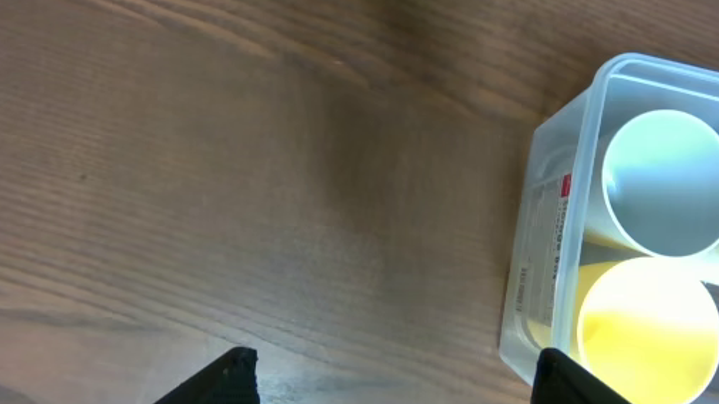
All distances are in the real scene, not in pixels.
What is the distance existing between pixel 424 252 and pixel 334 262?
2.30 inches

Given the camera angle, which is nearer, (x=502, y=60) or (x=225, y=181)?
(x=225, y=181)

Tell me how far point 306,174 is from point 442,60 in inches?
4.74

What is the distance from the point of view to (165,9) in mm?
302

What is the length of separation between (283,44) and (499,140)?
157mm

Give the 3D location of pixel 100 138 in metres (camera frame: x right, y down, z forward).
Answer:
(-0.158, -0.039, 0.291)

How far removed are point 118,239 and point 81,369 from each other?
7.8 centimetres

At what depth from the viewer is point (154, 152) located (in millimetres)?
293

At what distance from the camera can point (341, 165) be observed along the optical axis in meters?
0.30

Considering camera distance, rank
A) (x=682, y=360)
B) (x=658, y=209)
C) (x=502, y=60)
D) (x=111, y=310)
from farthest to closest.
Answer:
1. (x=502, y=60)
2. (x=111, y=310)
3. (x=658, y=209)
4. (x=682, y=360)

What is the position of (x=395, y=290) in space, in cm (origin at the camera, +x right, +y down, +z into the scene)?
(2.4, 5.7, 29.6)

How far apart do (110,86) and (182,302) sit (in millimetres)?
141

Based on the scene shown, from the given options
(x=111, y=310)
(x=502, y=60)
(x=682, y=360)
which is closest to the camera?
(x=682, y=360)

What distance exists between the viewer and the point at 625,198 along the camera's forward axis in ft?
0.91

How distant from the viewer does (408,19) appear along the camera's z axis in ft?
1.03

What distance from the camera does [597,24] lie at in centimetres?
32.3

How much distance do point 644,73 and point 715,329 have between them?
0.13 meters

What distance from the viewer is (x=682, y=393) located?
0.20 metres

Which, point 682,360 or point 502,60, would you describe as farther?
point 502,60

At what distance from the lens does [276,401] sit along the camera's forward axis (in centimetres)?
28.5

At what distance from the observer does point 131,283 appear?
285 millimetres

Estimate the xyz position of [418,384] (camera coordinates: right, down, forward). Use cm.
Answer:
(3.8, 11.7, 29.2)

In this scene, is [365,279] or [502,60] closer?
[365,279]
